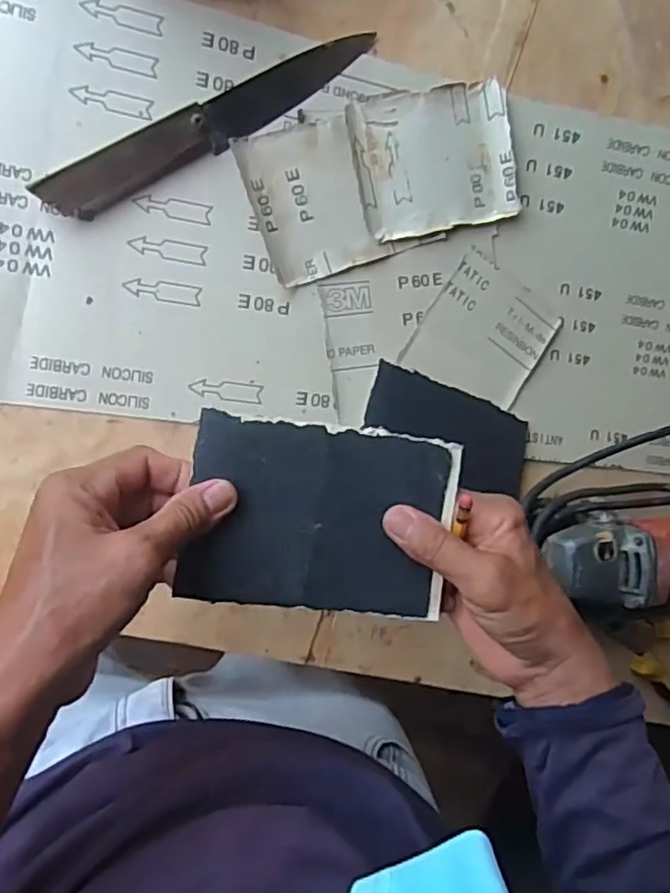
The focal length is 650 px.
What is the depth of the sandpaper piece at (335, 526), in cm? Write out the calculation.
Opposite edges: (190, 481), (454, 514)
Physical span ≈ 15.3 cm
Span in pixels = √((454 - 190)² + (514 - 481)²) = 266 px
Distance from the camera = focal length · physical span / span in pixels = 650 · 15.3 / 266 = 37.4 cm
